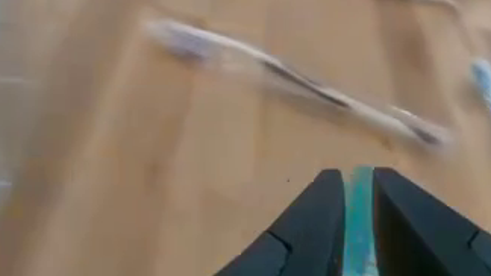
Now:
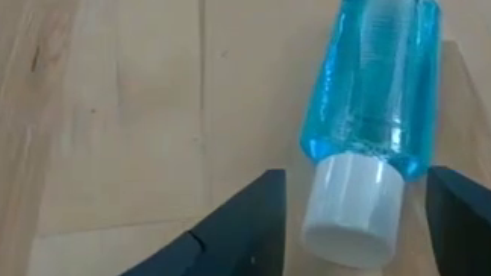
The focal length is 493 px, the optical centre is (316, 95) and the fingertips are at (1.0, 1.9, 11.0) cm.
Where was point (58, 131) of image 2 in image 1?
[166, 221]
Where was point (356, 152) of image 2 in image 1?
out of view
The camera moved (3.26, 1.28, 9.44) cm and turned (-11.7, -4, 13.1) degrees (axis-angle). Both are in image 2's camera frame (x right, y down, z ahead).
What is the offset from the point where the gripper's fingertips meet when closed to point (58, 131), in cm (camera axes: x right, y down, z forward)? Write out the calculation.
Same point in image 1: (166, 221)
Lens distortion: small
With the camera's turn undone = (166, 221) rotated by (11.7, 4, -13.1) degrees = (227, 142)
Shift in x = 227 − 58 = 169 px
Pixels from centre = 227 − 316 = -89 px
Depth = (focal length × move right − pixels from centre × move ahead) ÷ shift = (493 × 3.26 − (-89) × 9.44) ÷ 169 = (1607.18 − (-840.16)) ÷ 169 = 2447.34 ÷ 169 = 14.5 cm
Right of the camera = (x − centre x) × depth ÷ focal length = (58 − 316) × 14.5 ÷ 493 = -7.6 cm
Down from the camera = (y − centre y) × depth ÷ focal length = (131 − 95) × 14.5 ÷ 493 = 1.1 cm
Offset = (right, down, depth) − fingertips = (-7.6, 1.1, 14.5) − (1.0, 1.9, 11.0) = (-8.6, -0.8, 3.5) cm
Between the fingers? no
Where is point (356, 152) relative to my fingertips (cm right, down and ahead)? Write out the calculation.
Same point in image 1: out of view, so can't triangulate
Depth ≈ 12.1 cm
Right of the camera = (x − centre x) × depth ÷ focal length = (356 − 316) × 12.1 ÷ 493 = 1.0 cm
Down from the camera = (y − centre y) × depth ÷ focal length = (152 − 95) × 12.1 ÷ 493 = 1.4 cm
Offset = (right, down, depth) − fingertips = (1.0, 1.4, 12.1) − (1.0, 1.9, 11.0) = (0.0, -0.5, 1.1) cm
Between the fingers? maybe
